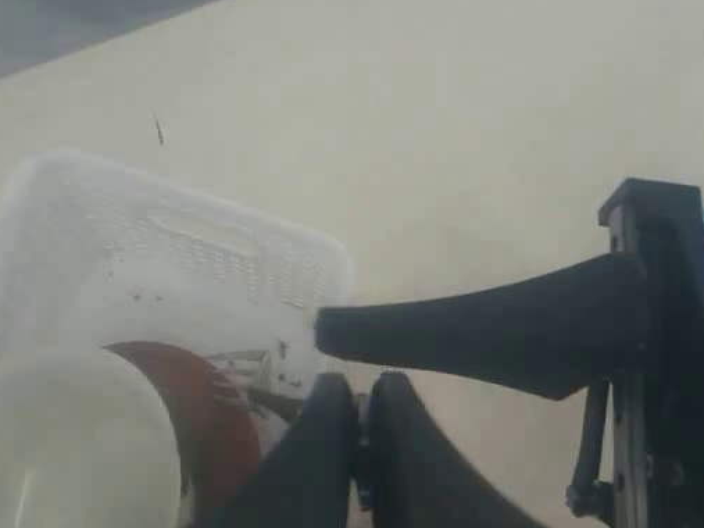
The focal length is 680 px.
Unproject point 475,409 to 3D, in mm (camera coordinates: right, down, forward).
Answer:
(65, 76, 360)

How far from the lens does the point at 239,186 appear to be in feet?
1.301

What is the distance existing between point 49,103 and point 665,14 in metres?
0.403

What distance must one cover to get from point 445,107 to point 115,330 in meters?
0.233

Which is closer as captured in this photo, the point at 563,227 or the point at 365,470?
the point at 365,470

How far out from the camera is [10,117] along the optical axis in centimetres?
40.0

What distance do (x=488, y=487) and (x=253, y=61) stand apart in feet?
1.275

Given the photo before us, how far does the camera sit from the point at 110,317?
35.2 centimetres

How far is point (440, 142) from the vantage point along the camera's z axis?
0.417 m

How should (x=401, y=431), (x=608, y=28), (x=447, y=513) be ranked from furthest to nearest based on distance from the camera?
(x=608, y=28) > (x=401, y=431) > (x=447, y=513)

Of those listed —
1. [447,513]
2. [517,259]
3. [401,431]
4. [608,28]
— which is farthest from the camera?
[608,28]

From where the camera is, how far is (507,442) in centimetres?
35.5

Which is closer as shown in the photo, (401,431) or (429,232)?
(401,431)

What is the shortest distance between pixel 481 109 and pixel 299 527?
0.389 meters

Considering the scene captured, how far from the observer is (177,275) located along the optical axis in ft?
1.177

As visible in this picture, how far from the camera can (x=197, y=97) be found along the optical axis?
41.5cm

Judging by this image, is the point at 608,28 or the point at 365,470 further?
the point at 608,28

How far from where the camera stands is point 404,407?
101 mm

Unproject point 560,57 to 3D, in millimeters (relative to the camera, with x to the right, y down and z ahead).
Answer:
(137, -135, 446)

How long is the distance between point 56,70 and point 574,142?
31.8 centimetres

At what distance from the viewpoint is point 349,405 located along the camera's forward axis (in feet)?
0.342

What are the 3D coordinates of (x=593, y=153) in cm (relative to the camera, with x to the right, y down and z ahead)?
(15.0, -6.8, 42.1)

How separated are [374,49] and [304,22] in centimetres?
4.8
